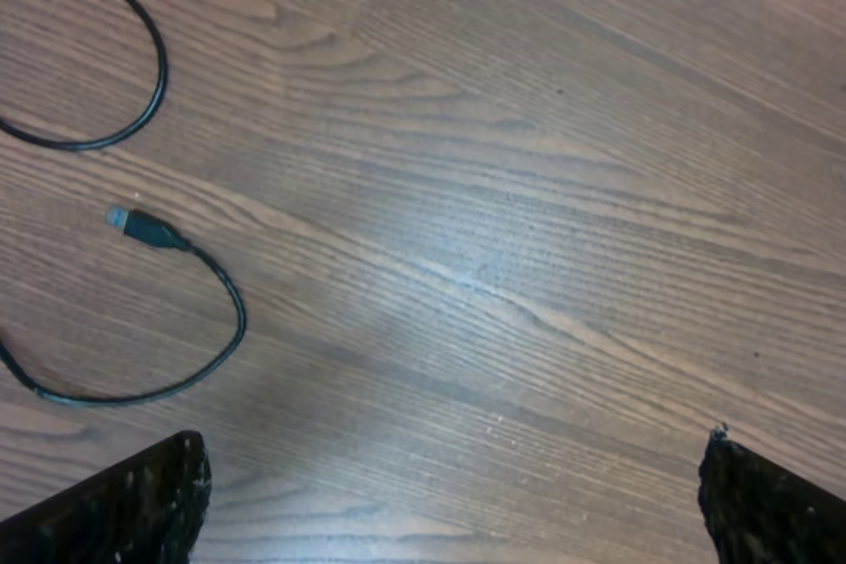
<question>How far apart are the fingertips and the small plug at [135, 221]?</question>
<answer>286 millimeters from the fingertips.</answer>
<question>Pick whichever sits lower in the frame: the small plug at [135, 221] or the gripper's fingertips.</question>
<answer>In the frame, the gripper's fingertips appear lower than the small plug at [135, 221].</answer>
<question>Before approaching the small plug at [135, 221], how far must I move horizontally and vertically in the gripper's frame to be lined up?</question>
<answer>Move 191 millimeters left and 26 millimeters down.</answer>
